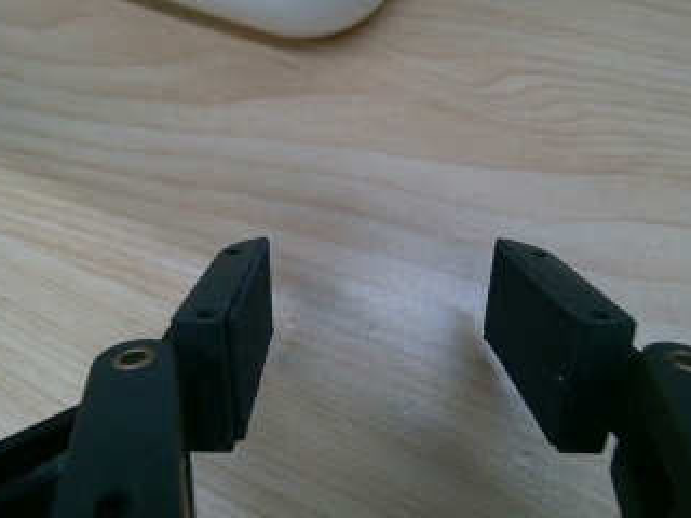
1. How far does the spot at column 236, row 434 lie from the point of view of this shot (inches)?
3.0 inches.
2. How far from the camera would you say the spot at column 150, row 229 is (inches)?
5.1 inches.
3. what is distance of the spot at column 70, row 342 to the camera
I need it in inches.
4.5 inches.
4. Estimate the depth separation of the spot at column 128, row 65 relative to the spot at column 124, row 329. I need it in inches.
1.6 inches.
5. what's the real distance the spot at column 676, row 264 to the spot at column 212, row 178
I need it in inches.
5.0 inches.
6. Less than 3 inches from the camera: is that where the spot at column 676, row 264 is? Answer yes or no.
No.
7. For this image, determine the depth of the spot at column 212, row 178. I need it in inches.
5.3 inches.
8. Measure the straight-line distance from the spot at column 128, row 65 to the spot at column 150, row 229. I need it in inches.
2.6 inches.
